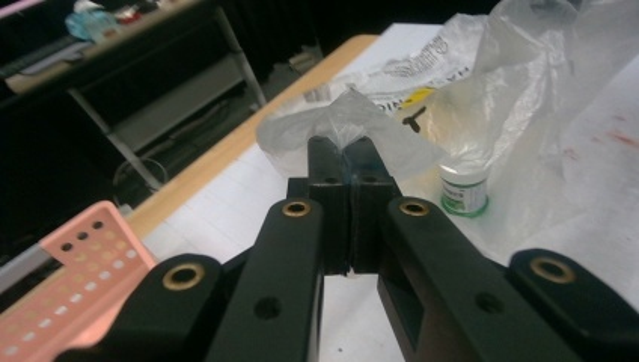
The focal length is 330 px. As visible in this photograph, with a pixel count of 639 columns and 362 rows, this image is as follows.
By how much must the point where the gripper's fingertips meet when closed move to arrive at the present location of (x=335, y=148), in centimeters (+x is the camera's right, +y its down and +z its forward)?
(0.1, -0.7, 1.0)

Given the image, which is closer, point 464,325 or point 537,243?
point 464,325

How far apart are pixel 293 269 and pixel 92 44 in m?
1.272

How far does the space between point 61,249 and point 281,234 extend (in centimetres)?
32.4

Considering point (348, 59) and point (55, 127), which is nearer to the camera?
point (348, 59)

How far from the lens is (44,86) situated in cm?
82.6

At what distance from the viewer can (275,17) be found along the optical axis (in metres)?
1.846

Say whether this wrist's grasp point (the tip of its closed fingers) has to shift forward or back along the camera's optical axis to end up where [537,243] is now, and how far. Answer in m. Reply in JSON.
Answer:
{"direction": "forward", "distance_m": 0.139}

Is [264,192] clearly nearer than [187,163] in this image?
Yes

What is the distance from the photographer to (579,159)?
28.9 cm

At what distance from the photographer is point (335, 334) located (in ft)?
0.798

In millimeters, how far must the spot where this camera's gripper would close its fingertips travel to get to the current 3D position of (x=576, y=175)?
275

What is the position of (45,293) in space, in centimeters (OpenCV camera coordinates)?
(-25.1, 10.2, 29.7)

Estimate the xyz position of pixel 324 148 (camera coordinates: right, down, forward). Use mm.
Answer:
(2, -12, 116)

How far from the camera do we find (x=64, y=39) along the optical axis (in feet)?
3.845

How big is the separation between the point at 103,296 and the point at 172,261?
0.336 metres

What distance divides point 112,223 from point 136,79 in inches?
54.54

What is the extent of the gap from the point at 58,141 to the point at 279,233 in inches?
66.63

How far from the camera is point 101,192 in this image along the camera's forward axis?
1.568 metres

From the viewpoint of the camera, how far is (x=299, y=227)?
7.3 centimetres

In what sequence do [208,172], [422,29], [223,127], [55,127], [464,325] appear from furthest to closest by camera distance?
[223,127]
[55,127]
[422,29]
[208,172]
[464,325]

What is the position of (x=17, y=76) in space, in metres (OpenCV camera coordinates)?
(-0.912, -0.318, 0.980)

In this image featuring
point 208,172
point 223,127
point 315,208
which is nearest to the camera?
point 315,208

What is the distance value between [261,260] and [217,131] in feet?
6.579

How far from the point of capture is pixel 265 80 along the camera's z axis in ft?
6.377

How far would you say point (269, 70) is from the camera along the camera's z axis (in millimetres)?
1932

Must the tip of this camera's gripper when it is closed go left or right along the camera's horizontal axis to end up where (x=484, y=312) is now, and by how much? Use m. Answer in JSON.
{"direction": "right", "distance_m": 0.021}
